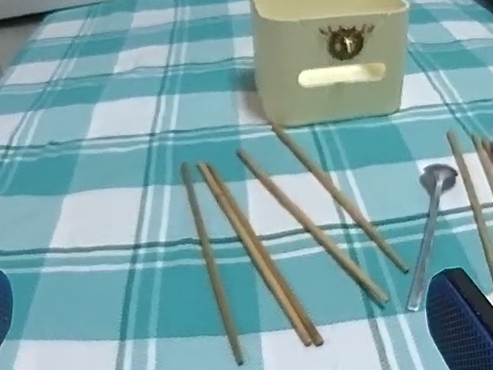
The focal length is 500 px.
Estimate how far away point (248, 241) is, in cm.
39.3
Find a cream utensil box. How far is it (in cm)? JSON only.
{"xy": [330, 40], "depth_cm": 48.6}
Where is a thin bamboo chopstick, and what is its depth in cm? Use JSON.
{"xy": [204, 241], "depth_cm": 40.1}
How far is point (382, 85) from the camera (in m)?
0.521
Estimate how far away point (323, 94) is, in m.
0.521
